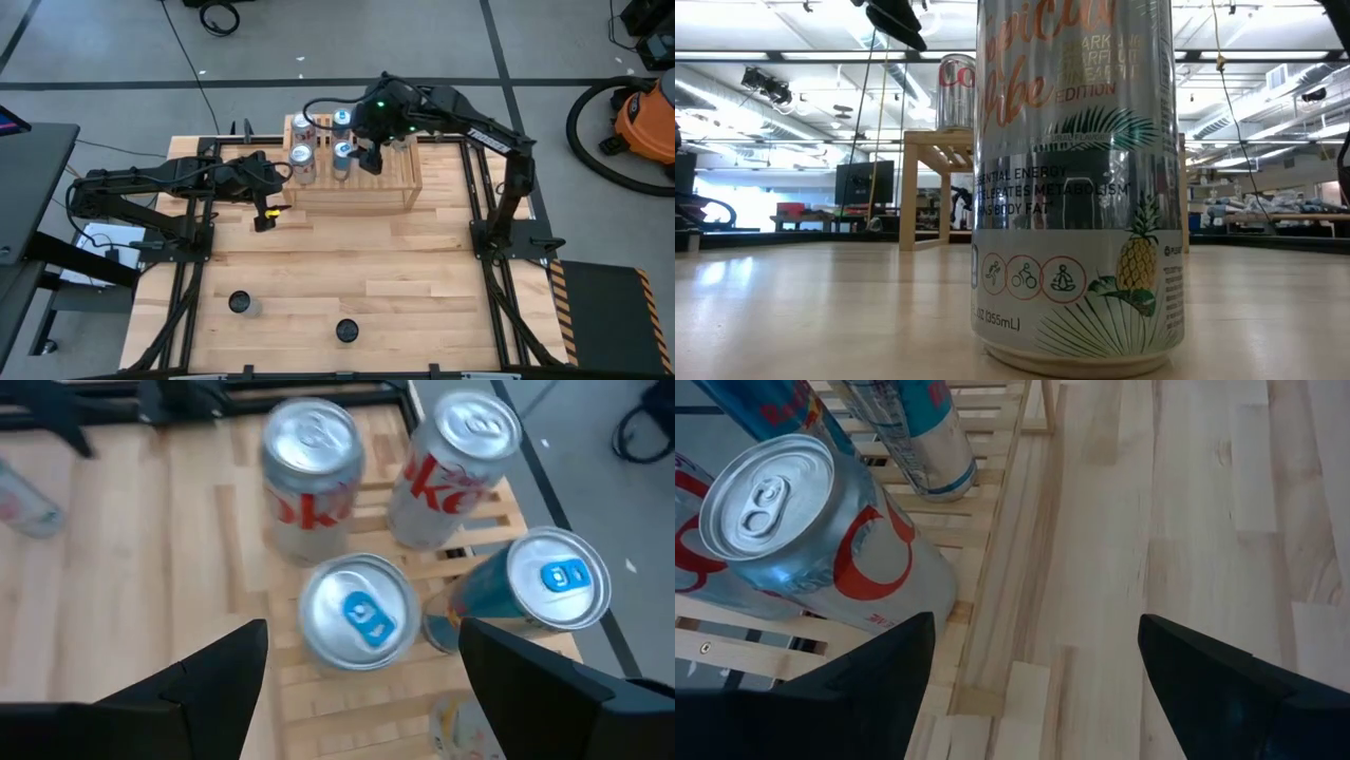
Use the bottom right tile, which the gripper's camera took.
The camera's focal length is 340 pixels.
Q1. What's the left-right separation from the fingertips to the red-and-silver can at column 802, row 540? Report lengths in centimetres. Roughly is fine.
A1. left 8

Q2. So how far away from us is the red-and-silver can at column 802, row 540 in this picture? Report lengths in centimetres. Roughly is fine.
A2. 12

